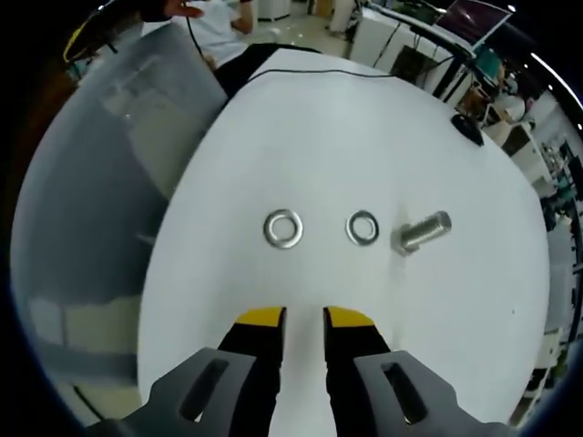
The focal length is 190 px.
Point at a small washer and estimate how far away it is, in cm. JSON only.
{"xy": [282, 243], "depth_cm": 17.0}
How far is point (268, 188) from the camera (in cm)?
18.7
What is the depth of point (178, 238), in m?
0.164
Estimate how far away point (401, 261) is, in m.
0.173
